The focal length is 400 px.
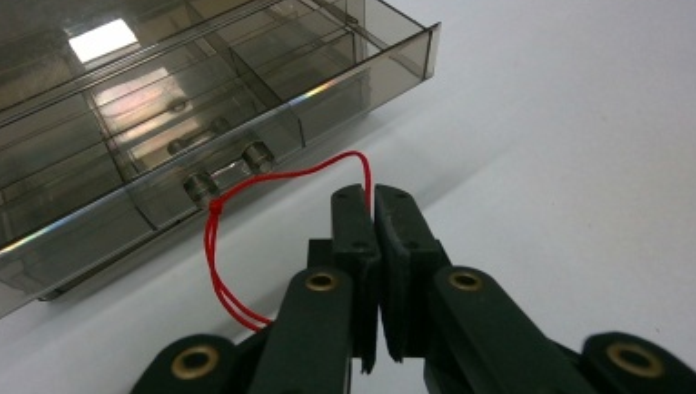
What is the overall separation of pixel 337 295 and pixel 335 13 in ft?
0.630

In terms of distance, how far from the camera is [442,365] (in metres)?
0.074

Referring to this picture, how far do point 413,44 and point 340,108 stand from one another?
1.66 inches

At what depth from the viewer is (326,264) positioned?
0.283 feet

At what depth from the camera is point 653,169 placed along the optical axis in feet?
0.815

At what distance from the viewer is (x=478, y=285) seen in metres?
0.069

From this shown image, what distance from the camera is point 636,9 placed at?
1.162ft

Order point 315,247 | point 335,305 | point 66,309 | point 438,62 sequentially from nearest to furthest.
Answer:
point 335,305 → point 315,247 → point 66,309 → point 438,62

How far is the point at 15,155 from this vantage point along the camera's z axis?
0.168 metres

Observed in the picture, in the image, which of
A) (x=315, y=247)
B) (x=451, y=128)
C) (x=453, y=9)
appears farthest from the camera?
(x=453, y=9)

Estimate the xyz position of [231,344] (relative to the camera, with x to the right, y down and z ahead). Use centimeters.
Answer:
(-1.8, 2.2, 6.0)

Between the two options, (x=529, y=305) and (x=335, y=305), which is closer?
(x=335, y=305)

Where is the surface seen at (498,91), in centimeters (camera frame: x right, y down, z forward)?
(11.3, -7.9, 29.8)

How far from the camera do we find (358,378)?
0.609 ft

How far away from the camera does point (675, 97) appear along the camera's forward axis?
286 millimetres

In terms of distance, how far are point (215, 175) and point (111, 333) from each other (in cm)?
12.1

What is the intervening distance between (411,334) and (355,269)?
18 mm

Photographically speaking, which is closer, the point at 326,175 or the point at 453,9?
the point at 326,175

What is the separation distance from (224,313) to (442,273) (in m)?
0.165

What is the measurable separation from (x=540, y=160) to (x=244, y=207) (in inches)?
7.56

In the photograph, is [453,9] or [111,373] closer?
[111,373]

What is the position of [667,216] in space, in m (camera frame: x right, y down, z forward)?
(0.182, 0.011, 0.229)

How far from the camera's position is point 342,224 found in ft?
0.291
